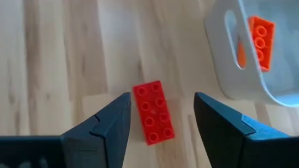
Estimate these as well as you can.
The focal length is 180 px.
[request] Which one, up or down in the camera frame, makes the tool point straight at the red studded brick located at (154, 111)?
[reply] Down
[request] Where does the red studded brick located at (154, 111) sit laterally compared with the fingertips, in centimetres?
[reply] Left 0.3 centimeters
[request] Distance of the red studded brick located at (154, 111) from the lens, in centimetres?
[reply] 19.2 centimeters
